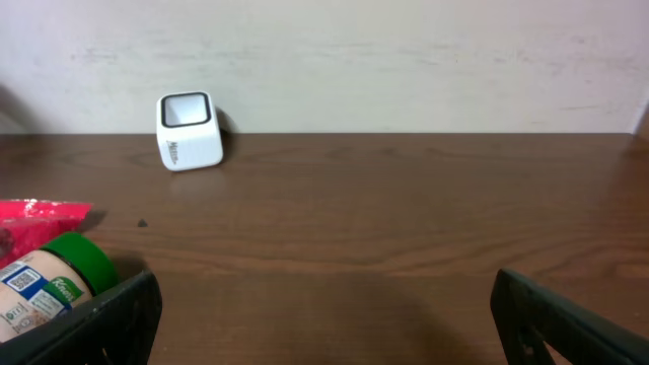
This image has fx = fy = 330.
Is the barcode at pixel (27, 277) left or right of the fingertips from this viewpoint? Left
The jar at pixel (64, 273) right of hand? Nope
